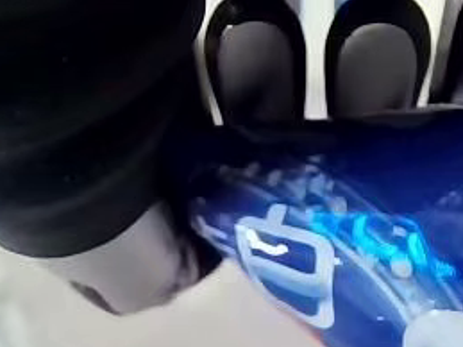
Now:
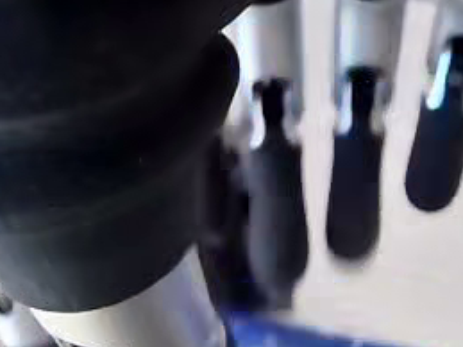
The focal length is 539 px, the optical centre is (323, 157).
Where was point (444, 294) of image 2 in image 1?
out of view
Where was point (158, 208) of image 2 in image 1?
on the gripper
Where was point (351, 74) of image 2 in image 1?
moved
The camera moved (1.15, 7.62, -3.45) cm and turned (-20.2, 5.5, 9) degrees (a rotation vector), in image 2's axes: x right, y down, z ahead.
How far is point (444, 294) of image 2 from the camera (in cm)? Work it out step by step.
Same point in image 1: out of view, so can't triangulate
Depth ≈ 98.5 cm
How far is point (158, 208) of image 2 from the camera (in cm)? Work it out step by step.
Same point in image 1: it moves with the camera, so can't triangulate
Depth ≈ 7.1 cm
